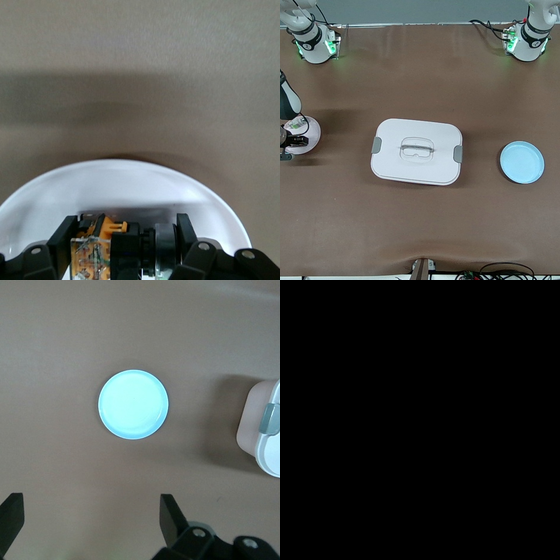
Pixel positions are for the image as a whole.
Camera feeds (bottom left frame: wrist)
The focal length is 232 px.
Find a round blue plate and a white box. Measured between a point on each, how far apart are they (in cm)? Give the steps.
Round blue plate: at (133, 405), depth ≈ 62.5 cm
White box: at (273, 434), depth ≈ 47.8 cm
Difference in the image plane ≈ 28.4 cm
Depth difference = 62.5 - 47.8 = 14.7 cm
Straight-line distance = √(difference in the image plane² + depth difference²) = √(28.4² + 14.7²) = 32.0 cm
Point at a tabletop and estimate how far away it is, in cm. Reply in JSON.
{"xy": [3, 363], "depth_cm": 62.4}
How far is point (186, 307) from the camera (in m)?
0.59
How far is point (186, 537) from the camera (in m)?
0.10
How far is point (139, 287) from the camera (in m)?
0.59
